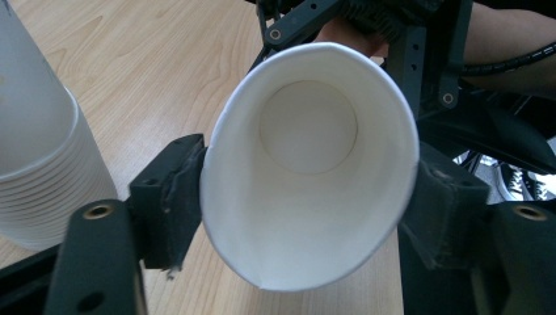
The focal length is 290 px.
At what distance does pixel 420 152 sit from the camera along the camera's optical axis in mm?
90

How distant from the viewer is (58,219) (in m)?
0.168

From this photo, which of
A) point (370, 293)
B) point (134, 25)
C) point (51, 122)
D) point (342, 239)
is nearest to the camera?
point (342, 239)

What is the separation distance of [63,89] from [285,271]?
14.1 centimetres

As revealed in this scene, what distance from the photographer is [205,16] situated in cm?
39.9

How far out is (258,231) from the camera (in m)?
0.104

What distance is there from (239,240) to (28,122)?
0.105 m

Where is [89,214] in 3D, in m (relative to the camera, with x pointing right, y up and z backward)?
(-0.047, -0.014, -0.070)

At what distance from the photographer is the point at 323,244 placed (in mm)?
101

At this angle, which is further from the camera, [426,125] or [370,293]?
[426,125]

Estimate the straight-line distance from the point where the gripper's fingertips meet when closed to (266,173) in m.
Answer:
0.038

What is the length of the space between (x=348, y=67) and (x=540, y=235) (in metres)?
0.066

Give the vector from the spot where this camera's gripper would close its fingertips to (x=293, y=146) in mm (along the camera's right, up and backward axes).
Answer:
(-2, 8, -48)

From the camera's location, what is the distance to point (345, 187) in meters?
0.130

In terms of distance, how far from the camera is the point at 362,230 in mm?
98

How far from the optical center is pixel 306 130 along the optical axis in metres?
0.154

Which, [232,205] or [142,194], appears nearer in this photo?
[142,194]

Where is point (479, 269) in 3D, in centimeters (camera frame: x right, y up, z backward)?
(4.9, -2.8, -6.9)

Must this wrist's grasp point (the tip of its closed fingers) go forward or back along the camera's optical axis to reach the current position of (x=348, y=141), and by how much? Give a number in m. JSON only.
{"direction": "forward", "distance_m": 0.040}

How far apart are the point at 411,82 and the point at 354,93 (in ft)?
0.130

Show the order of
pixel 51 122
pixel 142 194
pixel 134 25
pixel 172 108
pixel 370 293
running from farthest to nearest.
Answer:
pixel 134 25 > pixel 172 108 > pixel 370 293 > pixel 51 122 > pixel 142 194

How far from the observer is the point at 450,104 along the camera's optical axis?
13.7cm

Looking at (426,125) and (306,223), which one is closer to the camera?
(306,223)

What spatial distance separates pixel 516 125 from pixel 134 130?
46.8cm

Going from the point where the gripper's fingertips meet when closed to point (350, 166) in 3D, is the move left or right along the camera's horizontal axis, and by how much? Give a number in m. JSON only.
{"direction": "right", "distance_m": 0.026}

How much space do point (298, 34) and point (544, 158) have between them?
40.6 cm

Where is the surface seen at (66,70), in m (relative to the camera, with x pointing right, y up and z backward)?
(-0.214, 0.088, -0.285)
